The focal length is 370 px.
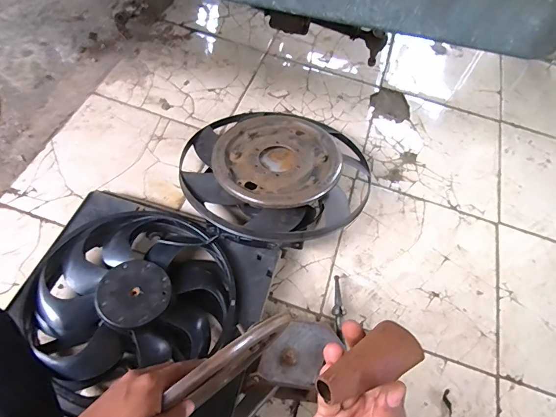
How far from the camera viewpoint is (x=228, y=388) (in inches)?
25.96

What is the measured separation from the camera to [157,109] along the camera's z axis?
3.485 ft

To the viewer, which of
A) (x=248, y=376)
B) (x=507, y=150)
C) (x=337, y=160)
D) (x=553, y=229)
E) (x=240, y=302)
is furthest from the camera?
(x=507, y=150)

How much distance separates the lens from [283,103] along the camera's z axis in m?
1.126

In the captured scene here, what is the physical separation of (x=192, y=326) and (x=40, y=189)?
20.05 inches

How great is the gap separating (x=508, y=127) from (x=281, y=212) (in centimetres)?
80.7

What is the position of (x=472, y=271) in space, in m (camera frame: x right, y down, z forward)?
(0.475, 0.153, 0.912)

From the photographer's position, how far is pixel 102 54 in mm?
1118

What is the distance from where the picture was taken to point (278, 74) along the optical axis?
1186 mm

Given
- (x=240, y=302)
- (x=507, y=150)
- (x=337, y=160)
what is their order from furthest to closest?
(x=507, y=150) → (x=337, y=160) → (x=240, y=302)

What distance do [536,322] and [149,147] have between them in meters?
1.041

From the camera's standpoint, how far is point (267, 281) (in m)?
0.798

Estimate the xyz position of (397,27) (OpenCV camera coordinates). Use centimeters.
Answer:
(17.7, -26.8, 55.3)

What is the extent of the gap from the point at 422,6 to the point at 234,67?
0.746 m

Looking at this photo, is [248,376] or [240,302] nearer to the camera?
[248,376]

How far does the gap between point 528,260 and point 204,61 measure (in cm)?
106.4

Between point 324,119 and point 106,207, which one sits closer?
point 106,207

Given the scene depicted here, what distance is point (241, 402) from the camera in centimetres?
67.8

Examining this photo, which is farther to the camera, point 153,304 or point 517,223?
point 517,223

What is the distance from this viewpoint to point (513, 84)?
121.3cm

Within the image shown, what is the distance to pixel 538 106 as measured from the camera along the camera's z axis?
1177 mm

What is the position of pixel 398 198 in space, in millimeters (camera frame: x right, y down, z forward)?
(323, -26, 1001)

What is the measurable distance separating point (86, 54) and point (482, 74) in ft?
4.064
